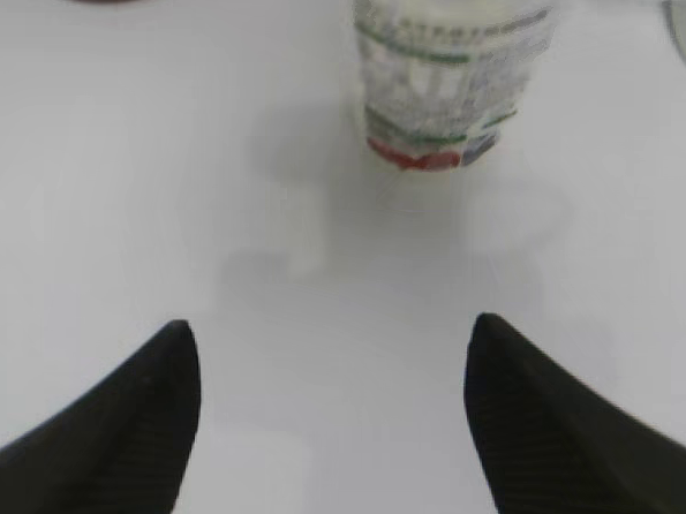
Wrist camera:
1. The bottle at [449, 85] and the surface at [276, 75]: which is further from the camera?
the surface at [276, 75]
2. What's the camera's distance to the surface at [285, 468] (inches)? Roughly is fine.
7 inches
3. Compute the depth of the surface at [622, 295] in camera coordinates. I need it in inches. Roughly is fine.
7 inches
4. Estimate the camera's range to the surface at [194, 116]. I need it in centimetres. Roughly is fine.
20 centimetres
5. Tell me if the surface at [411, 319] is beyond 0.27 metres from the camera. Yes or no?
no
